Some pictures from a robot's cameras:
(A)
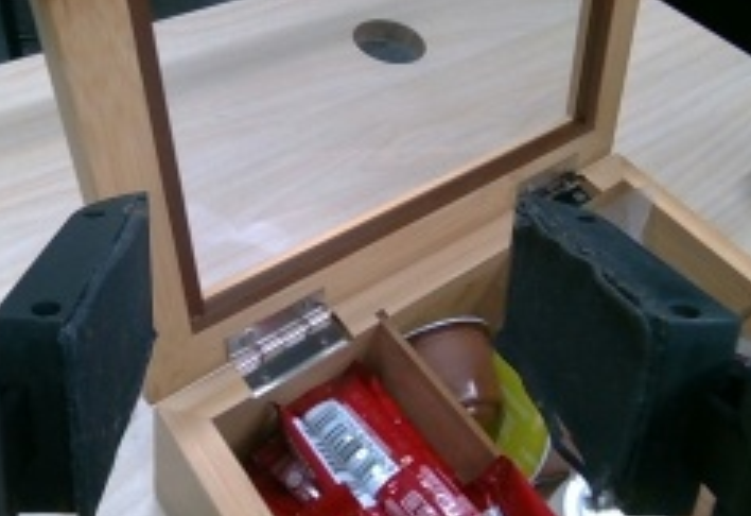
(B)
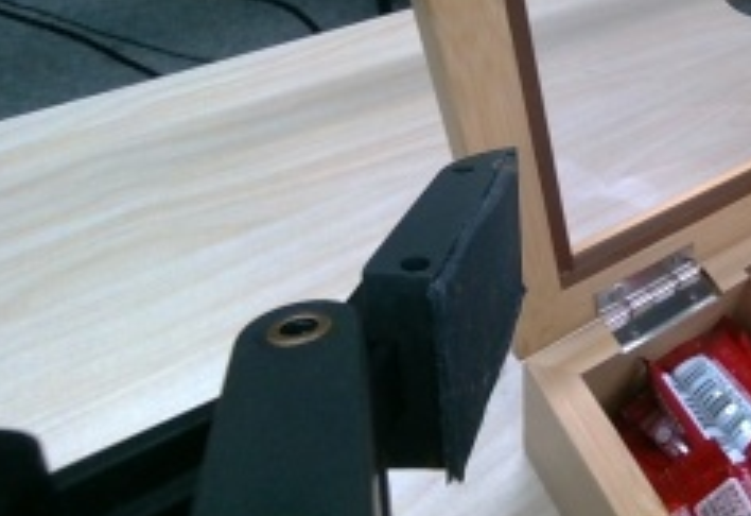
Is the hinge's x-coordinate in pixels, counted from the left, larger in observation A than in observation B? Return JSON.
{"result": "no"}

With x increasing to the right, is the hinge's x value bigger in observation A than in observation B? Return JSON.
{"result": "no"}

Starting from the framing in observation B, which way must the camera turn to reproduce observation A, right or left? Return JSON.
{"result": "right"}

